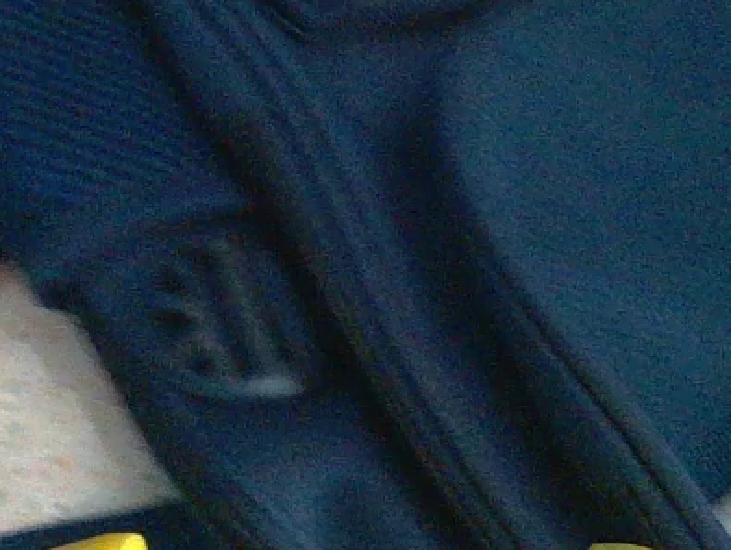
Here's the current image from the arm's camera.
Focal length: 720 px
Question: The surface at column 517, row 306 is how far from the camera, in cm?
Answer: About 12.9 cm from the camera.

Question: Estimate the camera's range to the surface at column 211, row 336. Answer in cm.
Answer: Roughly 13.0 cm.

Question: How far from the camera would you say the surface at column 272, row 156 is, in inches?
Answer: The depth is 5.4 in.

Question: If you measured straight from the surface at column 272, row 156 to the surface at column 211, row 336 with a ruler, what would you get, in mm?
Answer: Around 35 mm.

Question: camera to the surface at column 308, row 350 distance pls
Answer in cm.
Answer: 13.5 cm, roughly.

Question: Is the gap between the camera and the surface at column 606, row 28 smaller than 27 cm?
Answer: Yes

